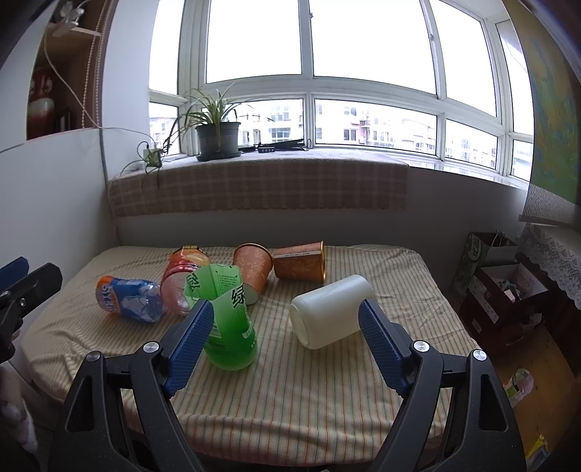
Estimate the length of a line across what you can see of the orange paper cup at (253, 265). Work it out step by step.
Real span ≈ 8.6 cm
Edge pixels: (246, 243), (263, 291)
Span in pixels = √((263 - 246)² + (291 - 243)²) = 51 px
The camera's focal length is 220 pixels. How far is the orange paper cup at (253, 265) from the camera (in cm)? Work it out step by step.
Depth = focal length × real span / span in pixels = 220 × 8.6 / 51 = 37.1 cm
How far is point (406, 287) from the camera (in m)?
0.351
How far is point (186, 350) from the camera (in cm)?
7.9
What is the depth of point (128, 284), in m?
0.276
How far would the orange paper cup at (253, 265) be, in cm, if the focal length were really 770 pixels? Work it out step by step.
Depth = focal length × real span / span in pixels = 770 × 8.6 / 51 = 129.8 cm
